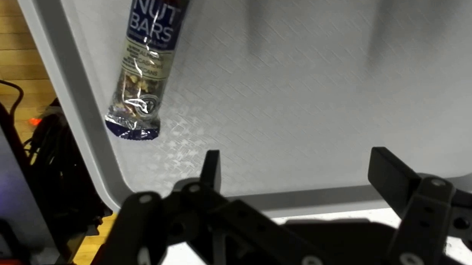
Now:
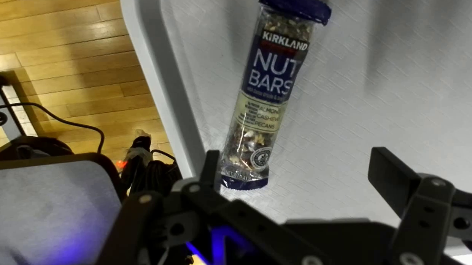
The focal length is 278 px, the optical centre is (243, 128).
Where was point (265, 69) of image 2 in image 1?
[144, 12]
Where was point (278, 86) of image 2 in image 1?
[157, 32]
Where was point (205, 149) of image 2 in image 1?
[95, 98]
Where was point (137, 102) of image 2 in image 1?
hidden
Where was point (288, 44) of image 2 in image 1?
out of view
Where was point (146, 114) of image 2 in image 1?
hidden
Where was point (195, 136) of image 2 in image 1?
[82, 80]
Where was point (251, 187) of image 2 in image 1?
[141, 137]
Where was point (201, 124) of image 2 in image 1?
[89, 68]
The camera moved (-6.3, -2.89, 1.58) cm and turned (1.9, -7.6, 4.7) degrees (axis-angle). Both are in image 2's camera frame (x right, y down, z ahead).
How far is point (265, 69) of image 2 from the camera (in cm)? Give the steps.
Match in image 1: (144, 12)
Lens distortion: small
Corrected for the turn = (144, 12) rotated by (-1.9, 7.6, -4.7) degrees = (177, 33)
Parallax in x = 177 - 265 = -88 px
Pixels from centre = 177 - 243 = -66 px
Depth = (focal length · move right - pixels from centre · move ahead) / parallax = (278 · (-6.3) - (-66) · 1.58) / (-88) = (-1751.4 - (-104.28)) / (-88) = -1647.12 / (-88) = 18.7 cm
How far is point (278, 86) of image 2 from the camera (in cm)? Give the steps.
Match in image 1: (157, 32)
Lens distortion: small
Corrected for the turn = (157, 32) rotated by (-1.9, 7.6, -4.7) degrees = (190, 51)
Parallax in x = 190 - 278 = -88 px
Pixels from centre = 190 - 243 = -53 px
Depth = (focal length · move right - pixels from centre · move ahead) / parallax = (278 · (-6.3) - (-53) · 1.58) / (-88) = (-1751.4 - (-83.74)) / (-88) = -1667.66 / (-88) = 19.0 cm
